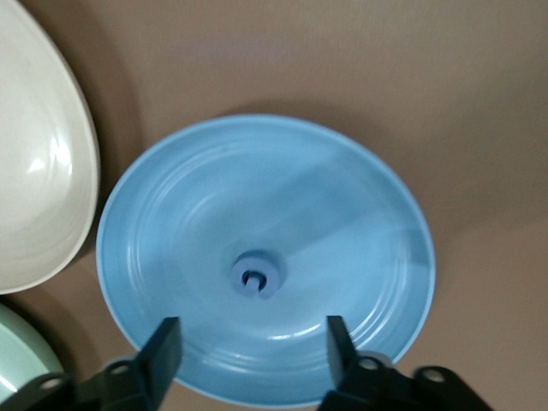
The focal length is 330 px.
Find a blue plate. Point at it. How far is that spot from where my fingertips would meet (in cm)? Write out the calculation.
Where the fingertips would meet: at (254, 327), depth ≈ 16.4 cm
Blue plate: at (342, 213), depth ≈ 19.1 cm
Forward = object depth - fingertip depth = 19.1 - 16.4 = 2.7 cm
Right of the fingertips ≈ 4.9 cm
Down from the fingertips ≈ -5.6 cm
Distance = √(forward² + right² + down²) = √(2.7² + 4.9² + (-5.6)²) = 7.9 cm
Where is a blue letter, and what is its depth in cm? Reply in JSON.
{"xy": [255, 275], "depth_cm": 20.8}
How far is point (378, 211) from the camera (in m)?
0.18
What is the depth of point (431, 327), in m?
0.23
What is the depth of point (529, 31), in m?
0.16
